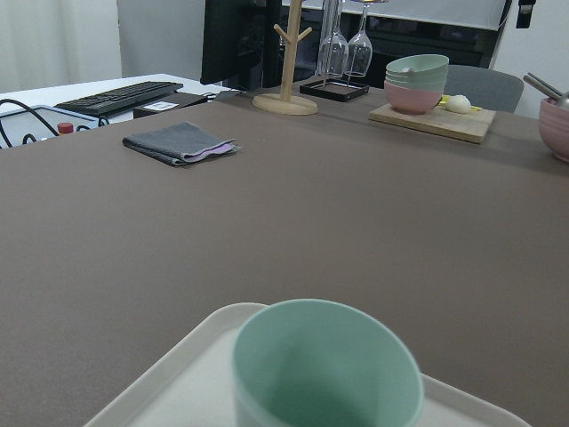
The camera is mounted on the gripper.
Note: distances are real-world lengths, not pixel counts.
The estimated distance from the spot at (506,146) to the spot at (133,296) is 79 cm.
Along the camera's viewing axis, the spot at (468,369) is 28 cm out.
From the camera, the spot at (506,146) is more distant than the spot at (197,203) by 37 cm.
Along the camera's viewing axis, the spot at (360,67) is 116 cm out.
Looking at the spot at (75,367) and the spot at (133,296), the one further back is the spot at (133,296).
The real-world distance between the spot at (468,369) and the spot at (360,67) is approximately 102 cm.
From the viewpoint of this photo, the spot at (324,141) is 73 cm away.
